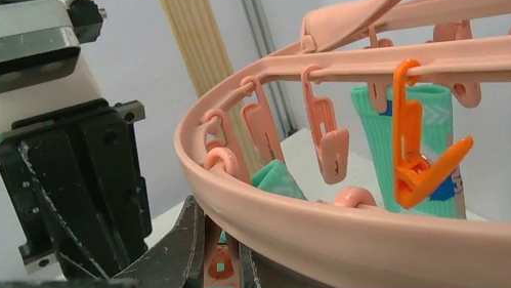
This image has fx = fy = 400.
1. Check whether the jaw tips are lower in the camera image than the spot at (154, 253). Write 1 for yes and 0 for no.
0
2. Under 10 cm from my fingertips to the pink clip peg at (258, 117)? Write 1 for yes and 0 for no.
1
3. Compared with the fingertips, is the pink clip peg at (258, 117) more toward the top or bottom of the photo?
top
